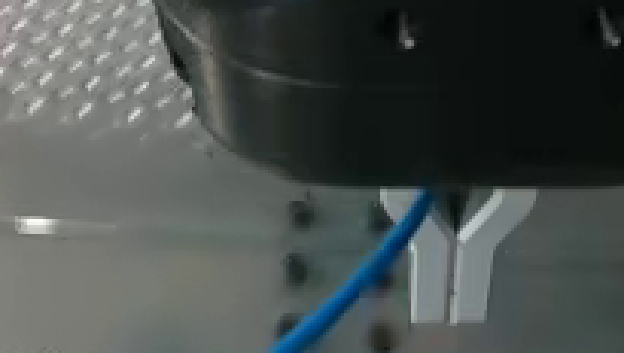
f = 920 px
Please compute the straight-line distance between pixel (71, 187) and pixel (607, 226). Measure in cm.
The distance is about 20.8cm.
Find which of pixel (302, 187) and pixel (394, 327) lies farther from the camera.
Pixel (302, 187) sits farther back.
Could you estimate how far pixel (71, 187) is from the camera (cm)?
Close to 35.8cm.
Check whether the distance from the camera to pixel (47, 217) exceeds 10cm. True or false?
True
Report the depth value at pixel (114, 196). Measure in cm.
About 35.5cm.
Give me the range from the camera to pixel (4, 287). Measure in cm.
I'd estimate 31.6cm.
Work out how far pixel (607, 226) is from the camera's viewpoint. Measure in cm.
The camera is 36.1cm from pixel (607, 226).
